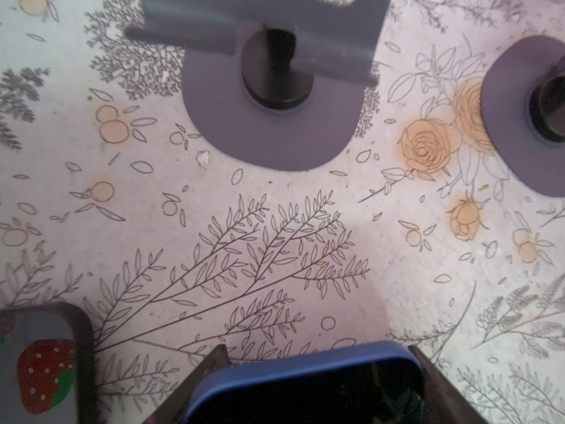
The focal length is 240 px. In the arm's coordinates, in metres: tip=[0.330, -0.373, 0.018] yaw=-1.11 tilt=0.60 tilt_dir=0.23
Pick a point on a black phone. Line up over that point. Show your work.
Black phone: at (40, 342)
Spot straight below the gripper: (311, 348)
Offset right in the picture: about -0.098 m
Offset up in the picture: about 0.010 m
Picture right, in the arm's axes = (cos(yaw), sin(yaw)) = (cos(-1.11), sin(-1.11)) = (0.445, -0.896)
Picture up, in the arm's axes = (-sin(yaw), cos(yaw)) = (0.896, 0.445)
Move = offset right * picture right + offset up * picture up = -0.098 * (0.445, -0.896) + 0.010 * (0.896, 0.445) = (-0.035, 0.092) m
Target = tip + move = (0.330, -0.373) + (-0.035, 0.092) = (0.295, -0.281) m
Distance to move = sqrt((-0.035)^2 + 0.092^2) = 0.098 m
Lined up before the move (within 0.02 m)? 0.098 >= 0.02, so no
